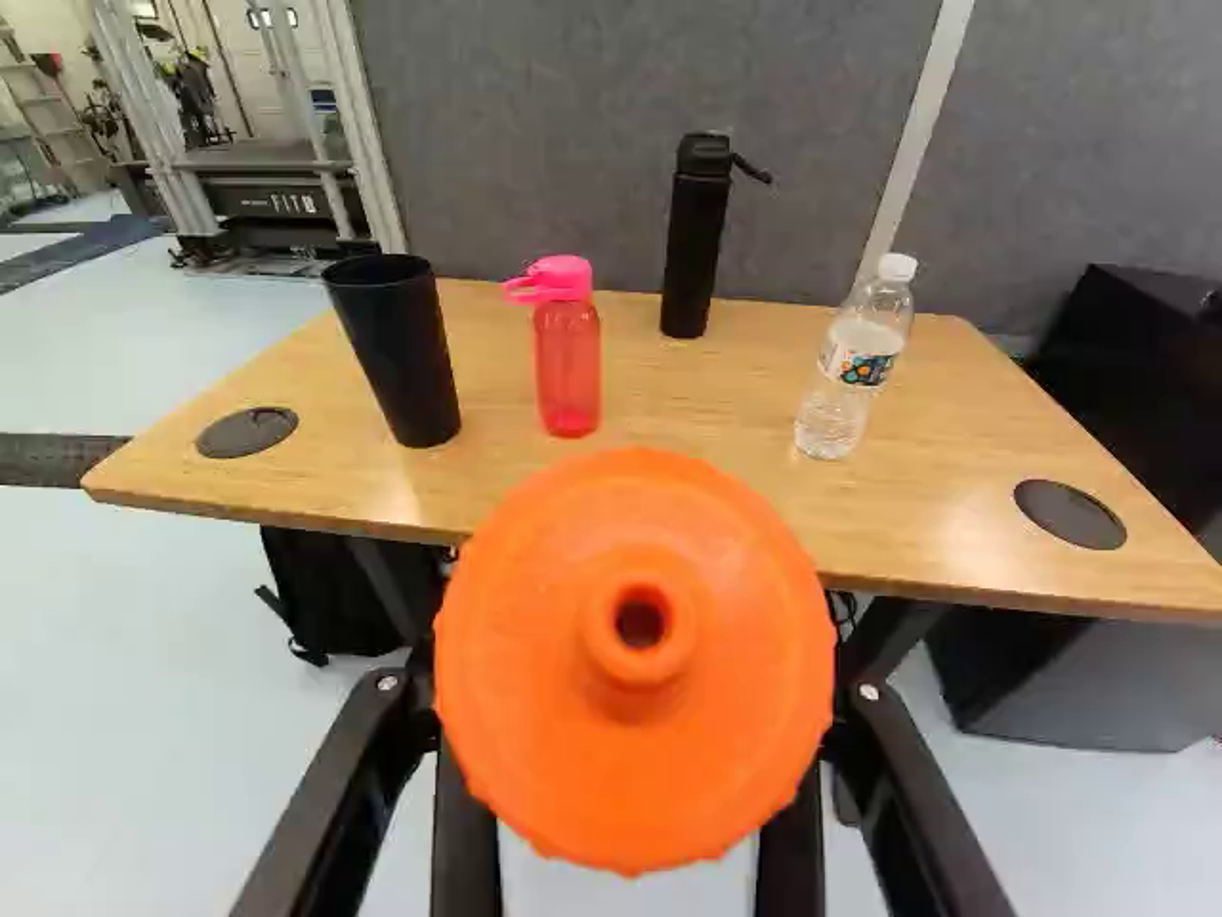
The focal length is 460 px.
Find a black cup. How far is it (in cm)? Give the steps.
Location: (396, 352)
Edge pixels: (360, 364), (443, 331)
Span in pixels = sqrt((443 - 360)^2 + (364 - 331)^2) = 89 px
Actual span: about 7.7 cm
Depth = focal length * actual span / span in pixels = 460 * 7.7 / 89 = 39.8 cm
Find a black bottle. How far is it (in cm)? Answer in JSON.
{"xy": [694, 237], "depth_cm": 59.4}
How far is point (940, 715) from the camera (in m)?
0.918
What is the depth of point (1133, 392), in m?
0.610
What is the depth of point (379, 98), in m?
0.712
